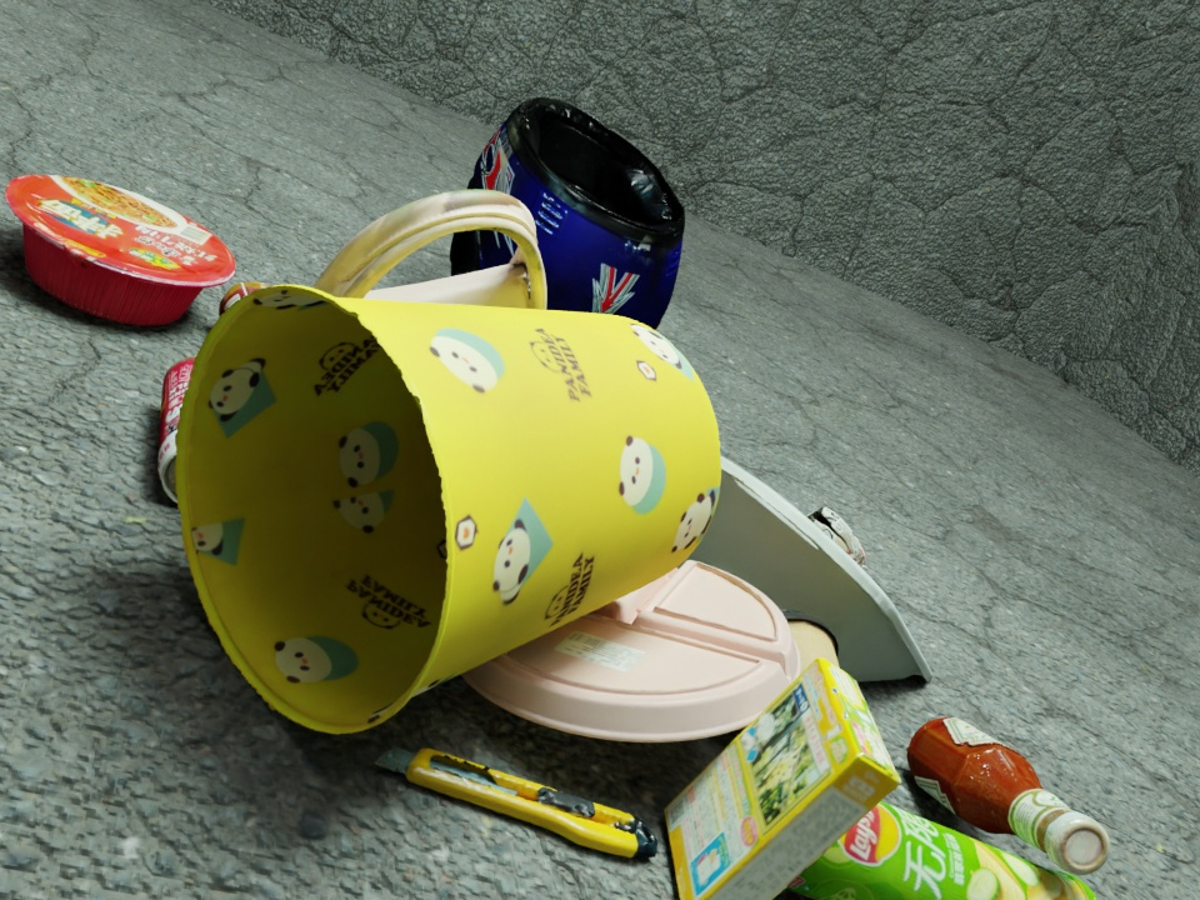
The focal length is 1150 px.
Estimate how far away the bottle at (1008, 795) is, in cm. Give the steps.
Edges: (911, 738), (1107, 856)
Real size ≈ 15.3 cm
Size in the image = √((1107 - 911)² + (856 - 738)²) = 229 px
Distance from the camera = focal length · real size / size in the image = 1150 · 15.3 / 229 = 76.8 cm
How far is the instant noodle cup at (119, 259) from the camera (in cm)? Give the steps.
Edges: (4, 194), (234, 271)
Real size ≈ 20.7 cm
Size in the image = √((234 - 4)² + (271 - 194)²) = 243 px
Distance from the camera = focal length · real size / size in the image = 1150 · 20.7 / 243 = 98.0 cm
